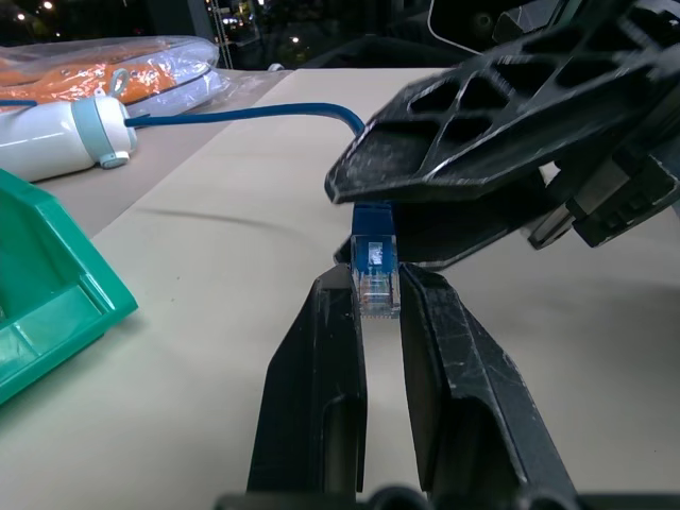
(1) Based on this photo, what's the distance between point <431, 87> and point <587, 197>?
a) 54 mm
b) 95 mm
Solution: a
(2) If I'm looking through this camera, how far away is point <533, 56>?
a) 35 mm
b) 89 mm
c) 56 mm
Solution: b
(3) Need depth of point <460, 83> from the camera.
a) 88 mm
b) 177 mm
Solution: a
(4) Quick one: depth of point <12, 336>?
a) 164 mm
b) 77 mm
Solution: a
